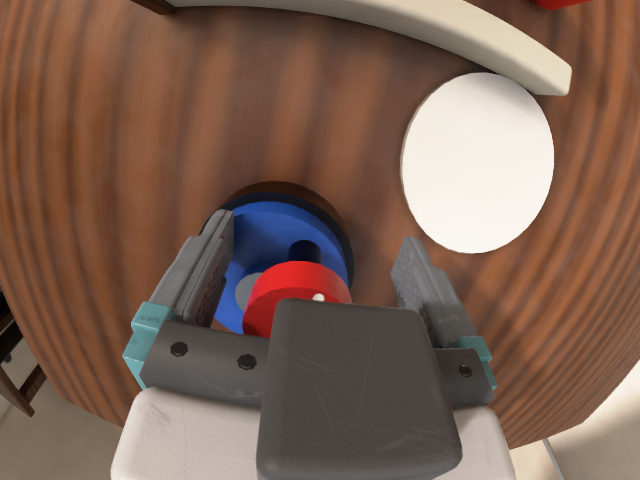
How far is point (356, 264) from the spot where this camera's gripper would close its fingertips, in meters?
0.07

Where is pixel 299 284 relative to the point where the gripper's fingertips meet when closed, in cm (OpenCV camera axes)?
(-0.6, 1.3, -6.1)

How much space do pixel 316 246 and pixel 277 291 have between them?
6.3 cm

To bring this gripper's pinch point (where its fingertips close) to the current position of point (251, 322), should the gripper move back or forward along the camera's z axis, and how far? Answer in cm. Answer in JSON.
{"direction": "back", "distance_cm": 5.5}

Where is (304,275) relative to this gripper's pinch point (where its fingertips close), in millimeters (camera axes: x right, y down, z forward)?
(-4, 10, -56)

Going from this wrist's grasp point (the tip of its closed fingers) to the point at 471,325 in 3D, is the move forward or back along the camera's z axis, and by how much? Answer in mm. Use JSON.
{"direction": "back", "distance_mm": 59}

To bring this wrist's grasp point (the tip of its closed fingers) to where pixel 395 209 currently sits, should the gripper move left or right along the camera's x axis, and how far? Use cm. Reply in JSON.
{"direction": "right", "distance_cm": 5.6}

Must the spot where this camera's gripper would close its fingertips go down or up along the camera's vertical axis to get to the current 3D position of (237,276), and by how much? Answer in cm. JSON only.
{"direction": "down", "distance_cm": 2.0}

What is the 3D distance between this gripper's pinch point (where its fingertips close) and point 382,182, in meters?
0.07

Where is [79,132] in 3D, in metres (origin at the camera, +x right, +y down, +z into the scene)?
(-0.200, -0.089, 0.165)

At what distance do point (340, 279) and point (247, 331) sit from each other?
43 millimetres

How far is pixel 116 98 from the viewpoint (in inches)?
6.19

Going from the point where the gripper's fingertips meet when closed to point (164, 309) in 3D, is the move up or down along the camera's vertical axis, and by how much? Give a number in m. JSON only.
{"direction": "down", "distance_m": 0.020}

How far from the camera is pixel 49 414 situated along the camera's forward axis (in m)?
0.99

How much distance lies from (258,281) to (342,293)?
34 mm

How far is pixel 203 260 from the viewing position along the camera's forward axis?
10.8cm

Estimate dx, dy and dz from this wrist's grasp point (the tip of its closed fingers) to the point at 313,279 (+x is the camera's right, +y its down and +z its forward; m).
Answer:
(-0.001, 0.012, -0.057)

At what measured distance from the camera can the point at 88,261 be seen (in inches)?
8.54

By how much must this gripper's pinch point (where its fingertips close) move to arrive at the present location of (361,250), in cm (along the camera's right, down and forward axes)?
(3.3, 0.5, 5.5)

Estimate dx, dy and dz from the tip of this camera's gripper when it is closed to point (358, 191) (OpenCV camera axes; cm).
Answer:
(2.8, -3.6, 3.5)
